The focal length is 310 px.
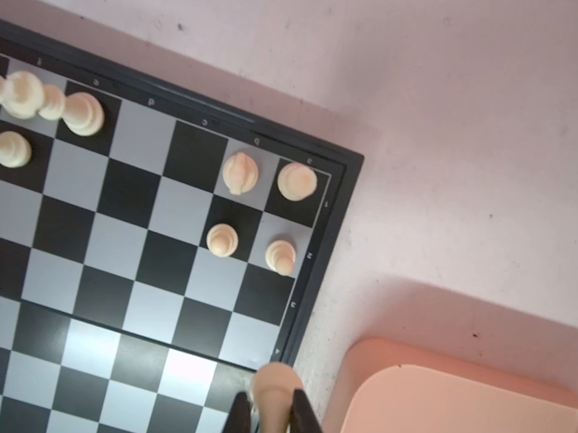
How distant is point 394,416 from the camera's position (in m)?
0.203

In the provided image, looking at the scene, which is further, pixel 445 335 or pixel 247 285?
pixel 445 335

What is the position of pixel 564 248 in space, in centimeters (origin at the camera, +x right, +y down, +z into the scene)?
(17.1, 1.9, 20.4)

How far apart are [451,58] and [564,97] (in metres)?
0.071

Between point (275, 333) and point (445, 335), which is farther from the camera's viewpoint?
point (445, 335)

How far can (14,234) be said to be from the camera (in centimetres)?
15.1

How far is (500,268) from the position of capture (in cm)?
20.1

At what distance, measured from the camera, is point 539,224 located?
200 millimetres

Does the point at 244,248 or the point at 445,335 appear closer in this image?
the point at 244,248

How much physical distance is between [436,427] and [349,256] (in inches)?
4.98

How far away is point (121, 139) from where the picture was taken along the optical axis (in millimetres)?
151

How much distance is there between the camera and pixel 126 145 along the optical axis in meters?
0.152

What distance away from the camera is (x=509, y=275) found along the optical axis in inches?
7.96

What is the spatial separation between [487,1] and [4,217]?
27.9 centimetres

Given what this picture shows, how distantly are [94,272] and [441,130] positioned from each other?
8.17 inches

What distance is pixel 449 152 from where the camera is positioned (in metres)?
0.190

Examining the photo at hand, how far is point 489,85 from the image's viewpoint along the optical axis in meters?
0.188

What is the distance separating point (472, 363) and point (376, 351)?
0.078m

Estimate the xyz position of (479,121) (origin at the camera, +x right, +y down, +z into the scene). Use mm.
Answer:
(110, -51, 190)

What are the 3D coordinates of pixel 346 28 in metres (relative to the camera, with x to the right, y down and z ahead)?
(0.030, -0.096, 0.177)

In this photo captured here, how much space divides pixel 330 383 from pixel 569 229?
174 millimetres
